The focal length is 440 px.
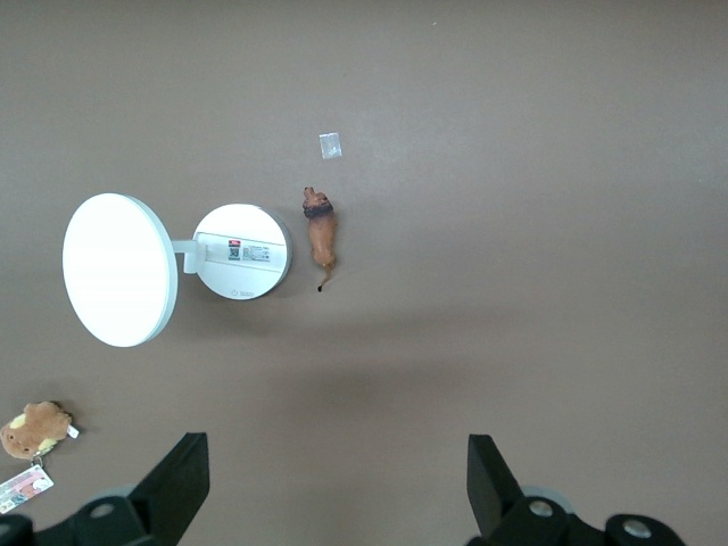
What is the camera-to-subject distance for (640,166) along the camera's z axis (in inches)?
21.81

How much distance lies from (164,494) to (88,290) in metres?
0.289

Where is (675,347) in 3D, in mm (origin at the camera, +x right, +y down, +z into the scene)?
(411, 93, 583)

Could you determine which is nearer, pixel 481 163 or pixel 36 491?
pixel 481 163

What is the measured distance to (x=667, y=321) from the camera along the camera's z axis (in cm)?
57.9

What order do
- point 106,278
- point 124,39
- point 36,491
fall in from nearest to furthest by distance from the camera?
point 106,278, point 124,39, point 36,491

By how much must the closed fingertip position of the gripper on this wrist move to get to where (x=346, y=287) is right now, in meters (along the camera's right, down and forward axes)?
(-0.017, -0.050, 0.413)

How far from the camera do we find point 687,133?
0.548 metres

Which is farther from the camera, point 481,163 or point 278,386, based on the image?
point 278,386

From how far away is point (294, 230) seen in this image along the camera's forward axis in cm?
56.9

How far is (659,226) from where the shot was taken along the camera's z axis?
0.563 metres

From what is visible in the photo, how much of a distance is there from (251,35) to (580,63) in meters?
0.406

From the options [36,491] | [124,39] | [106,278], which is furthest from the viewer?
[36,491]

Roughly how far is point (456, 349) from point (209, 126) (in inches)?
16.85

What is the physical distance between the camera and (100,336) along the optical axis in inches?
13.69

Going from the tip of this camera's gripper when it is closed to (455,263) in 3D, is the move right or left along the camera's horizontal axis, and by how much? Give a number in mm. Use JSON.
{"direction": "right", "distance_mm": 124}

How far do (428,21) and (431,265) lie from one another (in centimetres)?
30.0

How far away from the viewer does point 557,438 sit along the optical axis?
60.0 cm

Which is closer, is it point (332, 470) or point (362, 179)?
point (362, 179)

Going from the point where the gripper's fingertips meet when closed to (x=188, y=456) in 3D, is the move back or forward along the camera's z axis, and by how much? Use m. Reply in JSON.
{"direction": "back", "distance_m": 0.031}

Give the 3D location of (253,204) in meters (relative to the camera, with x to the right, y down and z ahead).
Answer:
(-0.147, -0.095, 0.565)

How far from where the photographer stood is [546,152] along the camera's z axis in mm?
553

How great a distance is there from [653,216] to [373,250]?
1.188 feet

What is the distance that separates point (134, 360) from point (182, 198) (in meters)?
0.228

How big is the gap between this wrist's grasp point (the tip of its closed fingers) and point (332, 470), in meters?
0.492

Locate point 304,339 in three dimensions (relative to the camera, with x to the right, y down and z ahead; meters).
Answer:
(-0.084, 0.082, 0.586)

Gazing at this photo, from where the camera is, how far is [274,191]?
0.563 meters
